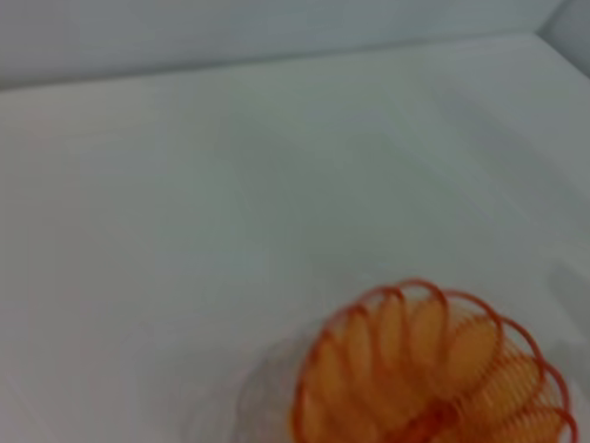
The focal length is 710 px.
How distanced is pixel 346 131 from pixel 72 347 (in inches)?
11.92

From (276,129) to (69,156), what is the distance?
164mm

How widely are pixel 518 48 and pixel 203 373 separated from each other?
66.4 centimetres

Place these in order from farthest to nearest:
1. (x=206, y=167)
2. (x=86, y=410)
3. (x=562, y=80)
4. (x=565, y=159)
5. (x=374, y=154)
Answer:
1. (x=562, y=80)
2. (x=565, y=159)
3. (x=374, y=154)
4. (x=206, y=167)
5. (x=86, y=410)

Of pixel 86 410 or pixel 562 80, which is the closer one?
pixel 86 410

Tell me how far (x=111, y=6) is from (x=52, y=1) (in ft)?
0.130

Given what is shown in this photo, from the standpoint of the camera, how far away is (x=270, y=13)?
542 mm

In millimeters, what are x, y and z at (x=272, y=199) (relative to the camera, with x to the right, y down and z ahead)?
(-15, -15, 474)

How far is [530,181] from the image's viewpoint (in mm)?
642

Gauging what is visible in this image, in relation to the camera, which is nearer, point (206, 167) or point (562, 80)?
point (206, 167)

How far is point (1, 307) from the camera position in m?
0.337

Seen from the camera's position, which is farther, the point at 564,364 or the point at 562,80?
the point at 562,80

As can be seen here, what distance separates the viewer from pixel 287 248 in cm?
44.7

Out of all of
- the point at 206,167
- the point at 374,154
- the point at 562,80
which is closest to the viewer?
the point at 206,167

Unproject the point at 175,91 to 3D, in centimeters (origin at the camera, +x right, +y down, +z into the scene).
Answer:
(-8.5, -9.3, 50.9)

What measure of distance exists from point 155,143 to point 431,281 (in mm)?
205

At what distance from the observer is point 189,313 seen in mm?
380

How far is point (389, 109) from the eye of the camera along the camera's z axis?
624 mm

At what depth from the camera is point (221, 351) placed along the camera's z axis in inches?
14.64

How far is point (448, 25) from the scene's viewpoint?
0.746 metres

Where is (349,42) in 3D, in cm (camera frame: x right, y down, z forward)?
(5.0, -16.2, 64.8)

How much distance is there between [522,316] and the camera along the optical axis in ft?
1.643

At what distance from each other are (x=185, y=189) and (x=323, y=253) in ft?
0.316
